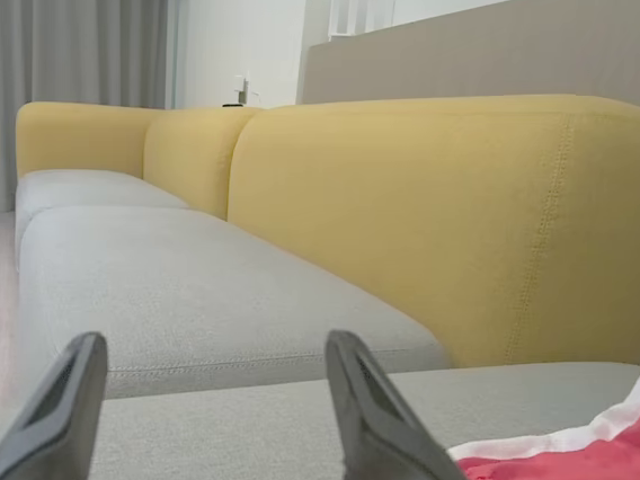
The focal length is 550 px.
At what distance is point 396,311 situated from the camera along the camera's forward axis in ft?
2.943

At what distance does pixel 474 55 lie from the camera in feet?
4.394

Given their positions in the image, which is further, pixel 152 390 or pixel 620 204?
pixel 620 204

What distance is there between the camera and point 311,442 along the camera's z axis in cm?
38.4

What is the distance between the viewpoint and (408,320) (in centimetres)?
86.1

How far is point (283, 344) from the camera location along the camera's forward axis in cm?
68.4

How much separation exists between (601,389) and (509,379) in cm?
8.7

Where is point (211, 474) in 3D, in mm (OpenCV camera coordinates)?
(-66, 148, 326)

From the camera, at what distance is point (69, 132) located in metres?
2.645

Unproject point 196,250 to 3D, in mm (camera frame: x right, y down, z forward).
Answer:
(-234, 21, 1042)

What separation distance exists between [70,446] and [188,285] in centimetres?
74.1

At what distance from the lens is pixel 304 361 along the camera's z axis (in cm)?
67.7

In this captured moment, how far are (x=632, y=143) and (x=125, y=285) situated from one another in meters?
0.711

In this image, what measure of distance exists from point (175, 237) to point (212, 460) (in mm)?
836

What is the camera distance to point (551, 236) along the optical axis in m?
0.783

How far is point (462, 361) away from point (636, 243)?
0.920 feet

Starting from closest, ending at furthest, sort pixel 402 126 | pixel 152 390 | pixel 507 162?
pixel 152 390
pixel 507 162
pixel 402 126

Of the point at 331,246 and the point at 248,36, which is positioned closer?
the point at 331,246

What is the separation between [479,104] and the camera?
94.2 centimetres

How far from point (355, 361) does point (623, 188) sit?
0.811m

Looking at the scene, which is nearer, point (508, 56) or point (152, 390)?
point (152, 390)

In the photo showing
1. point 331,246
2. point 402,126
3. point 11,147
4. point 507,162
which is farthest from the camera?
point 11,147

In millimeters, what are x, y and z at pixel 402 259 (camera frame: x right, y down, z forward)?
(138, 37, 979)
